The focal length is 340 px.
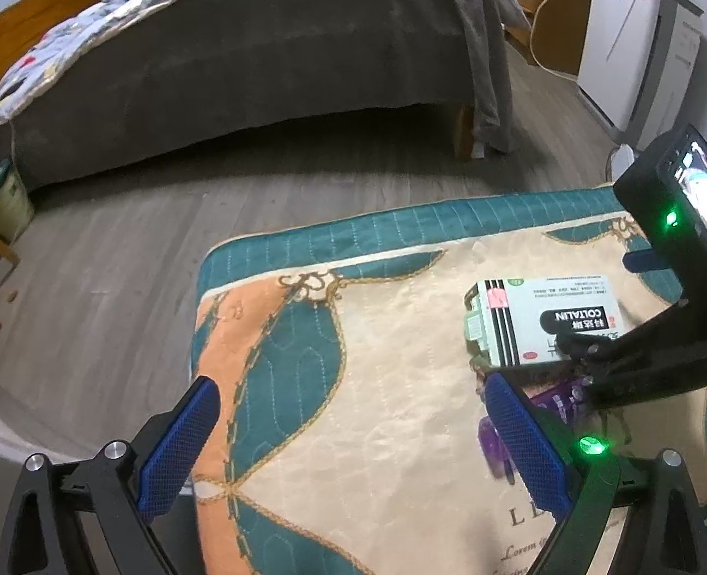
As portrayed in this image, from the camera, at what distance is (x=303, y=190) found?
693mm

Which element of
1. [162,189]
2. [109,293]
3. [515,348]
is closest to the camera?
[515,348]

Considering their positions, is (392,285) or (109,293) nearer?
(392,285)

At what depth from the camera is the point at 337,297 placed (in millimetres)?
261

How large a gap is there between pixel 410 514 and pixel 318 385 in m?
0.110

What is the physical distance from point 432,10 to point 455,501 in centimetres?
68.8

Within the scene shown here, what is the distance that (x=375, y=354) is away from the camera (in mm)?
238

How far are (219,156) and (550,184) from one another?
83.9 cm

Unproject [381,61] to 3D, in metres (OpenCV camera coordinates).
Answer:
(0.054, -0.431, 0.537)

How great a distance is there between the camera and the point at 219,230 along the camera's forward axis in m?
0.653

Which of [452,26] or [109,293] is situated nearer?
[452,26]

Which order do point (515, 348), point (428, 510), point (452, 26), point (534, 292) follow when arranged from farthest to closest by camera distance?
point (452, 26) > point (534, 292) > point (515, 348) > point (428, 510)

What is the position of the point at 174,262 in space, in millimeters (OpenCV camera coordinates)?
(-369, -50, 620)

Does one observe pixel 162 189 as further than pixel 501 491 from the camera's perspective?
Yes

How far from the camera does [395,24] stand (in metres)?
0.472

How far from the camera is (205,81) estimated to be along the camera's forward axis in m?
0.589

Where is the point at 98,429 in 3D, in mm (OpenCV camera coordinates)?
(-458, 257, 435)

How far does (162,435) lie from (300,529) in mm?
149

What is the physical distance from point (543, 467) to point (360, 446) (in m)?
0.154

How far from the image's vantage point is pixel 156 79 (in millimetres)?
579

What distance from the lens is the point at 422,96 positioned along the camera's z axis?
59.0 centimetres

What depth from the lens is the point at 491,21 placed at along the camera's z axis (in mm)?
422

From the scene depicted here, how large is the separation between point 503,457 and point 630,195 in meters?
0.175
